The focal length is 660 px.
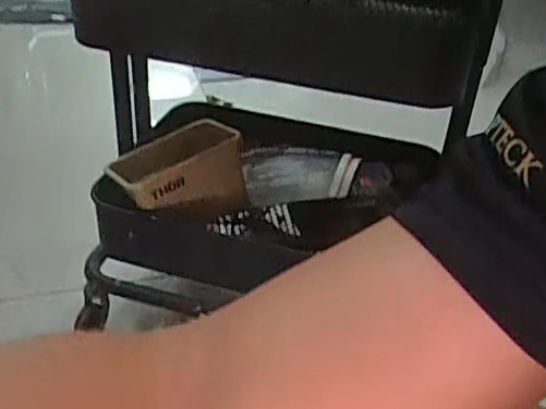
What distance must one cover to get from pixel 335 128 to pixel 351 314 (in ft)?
2.59

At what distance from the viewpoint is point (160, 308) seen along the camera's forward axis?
83.4 cm

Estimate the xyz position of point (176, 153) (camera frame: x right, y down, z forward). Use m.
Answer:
(-0.125, -0.065, 0.852)

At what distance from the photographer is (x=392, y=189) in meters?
0.86

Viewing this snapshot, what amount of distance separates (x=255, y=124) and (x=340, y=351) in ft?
2.57

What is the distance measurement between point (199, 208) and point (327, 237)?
16.8 cm

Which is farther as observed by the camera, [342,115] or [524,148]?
[342,115]

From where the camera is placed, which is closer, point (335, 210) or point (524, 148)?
point (524, 148)

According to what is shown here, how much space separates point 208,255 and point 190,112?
254 millimetres

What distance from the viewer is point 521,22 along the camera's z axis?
26.27 inches

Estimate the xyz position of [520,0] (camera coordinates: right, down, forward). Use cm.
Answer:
(24.6, -20.3, 65.0)

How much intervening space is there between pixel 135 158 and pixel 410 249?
2.169 feet

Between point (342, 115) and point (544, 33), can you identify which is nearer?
point (544, 33)

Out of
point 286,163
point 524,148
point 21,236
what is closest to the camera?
point 524,148

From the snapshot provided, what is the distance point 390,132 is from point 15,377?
0.82 meters

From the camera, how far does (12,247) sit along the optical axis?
1.07 m

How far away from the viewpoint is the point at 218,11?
2.247ft

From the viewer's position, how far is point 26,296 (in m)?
0.95

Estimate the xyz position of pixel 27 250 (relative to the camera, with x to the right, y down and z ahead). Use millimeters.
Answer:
(-402, 76, 1091)

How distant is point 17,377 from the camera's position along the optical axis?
0.21m

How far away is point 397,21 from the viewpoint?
0.84 m

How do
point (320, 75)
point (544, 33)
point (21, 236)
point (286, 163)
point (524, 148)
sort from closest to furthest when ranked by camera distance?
point (524, 148)
point (544, 33)
point (320, 75)
point (286, 163)
point (21, 236)

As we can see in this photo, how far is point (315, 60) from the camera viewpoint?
0.79 metres
